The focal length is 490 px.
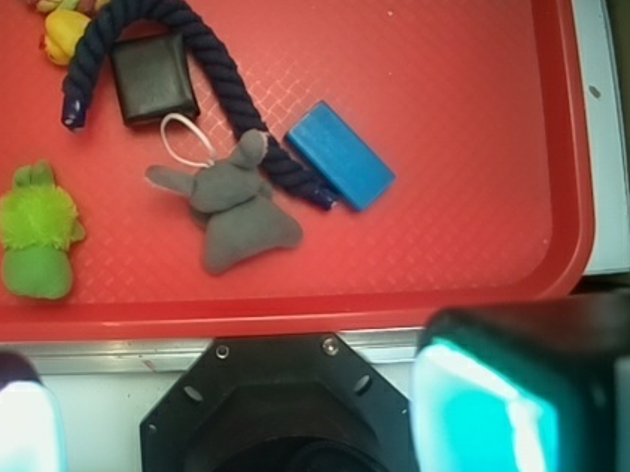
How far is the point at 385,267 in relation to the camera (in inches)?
11.60

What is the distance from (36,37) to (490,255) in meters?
0.298

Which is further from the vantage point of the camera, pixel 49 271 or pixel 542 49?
pixel 542 49

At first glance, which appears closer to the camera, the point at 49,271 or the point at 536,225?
the point at 49,271

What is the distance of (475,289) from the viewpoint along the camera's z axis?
0.303 metres

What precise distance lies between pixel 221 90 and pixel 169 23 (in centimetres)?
4.7

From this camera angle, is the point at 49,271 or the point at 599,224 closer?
the point at 49,271

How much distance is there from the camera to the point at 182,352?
0.275m

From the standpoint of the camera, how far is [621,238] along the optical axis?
32.8 cm

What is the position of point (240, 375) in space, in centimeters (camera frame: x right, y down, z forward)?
(-3.9, 7.4, 26.0)

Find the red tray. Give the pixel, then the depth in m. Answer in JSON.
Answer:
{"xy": [444, 277], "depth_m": 0.301}

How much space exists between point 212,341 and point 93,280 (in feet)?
0.250

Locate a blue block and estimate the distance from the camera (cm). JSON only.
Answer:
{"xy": [341, 155], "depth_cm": 27.5}

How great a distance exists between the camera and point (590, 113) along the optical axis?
12.76 inches

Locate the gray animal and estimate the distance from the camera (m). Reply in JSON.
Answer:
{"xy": [231, 207], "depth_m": 0.247}

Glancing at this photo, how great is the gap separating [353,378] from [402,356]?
1.73 inches

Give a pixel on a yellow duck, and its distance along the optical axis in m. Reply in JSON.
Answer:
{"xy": [64, 33], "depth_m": 0.239}

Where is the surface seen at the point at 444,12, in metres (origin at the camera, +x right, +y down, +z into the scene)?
(0.080, -0.136, 0.302)

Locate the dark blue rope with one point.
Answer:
[207, 46]

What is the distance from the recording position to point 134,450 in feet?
0.892

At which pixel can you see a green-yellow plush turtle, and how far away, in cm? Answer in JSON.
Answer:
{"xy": [36, 231], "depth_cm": 23.1}

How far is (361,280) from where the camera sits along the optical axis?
0.292 meters

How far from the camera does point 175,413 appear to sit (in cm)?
24.9
